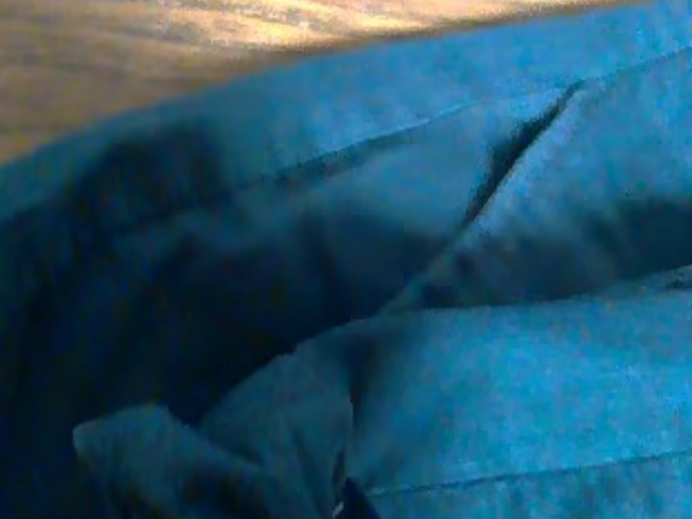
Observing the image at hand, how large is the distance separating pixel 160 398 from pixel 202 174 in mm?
37

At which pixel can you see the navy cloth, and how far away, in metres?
(588,393), 0.142 metres

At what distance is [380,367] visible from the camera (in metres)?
0.125

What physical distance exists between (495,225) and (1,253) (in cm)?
9.3

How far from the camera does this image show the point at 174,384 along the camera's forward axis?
113mm

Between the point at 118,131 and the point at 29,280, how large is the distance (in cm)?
2.8

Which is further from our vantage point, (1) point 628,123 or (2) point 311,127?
(1) point 628,123

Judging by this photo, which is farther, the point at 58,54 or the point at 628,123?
the point at 628,123

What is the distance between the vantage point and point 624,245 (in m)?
0.165

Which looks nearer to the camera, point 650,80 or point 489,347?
point 489,347

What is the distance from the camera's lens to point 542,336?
139 mm

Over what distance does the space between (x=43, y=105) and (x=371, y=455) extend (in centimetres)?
7.9

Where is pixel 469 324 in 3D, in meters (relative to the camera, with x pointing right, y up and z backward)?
(0.022, -0.012, -0.133)

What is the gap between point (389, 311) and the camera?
5.28 inches

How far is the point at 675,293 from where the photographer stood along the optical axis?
16.2 centimetres

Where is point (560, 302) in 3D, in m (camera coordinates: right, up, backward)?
(0.043, -0.009, -0.148)

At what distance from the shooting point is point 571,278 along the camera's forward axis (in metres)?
0.156

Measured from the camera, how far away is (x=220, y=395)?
0.378 feet
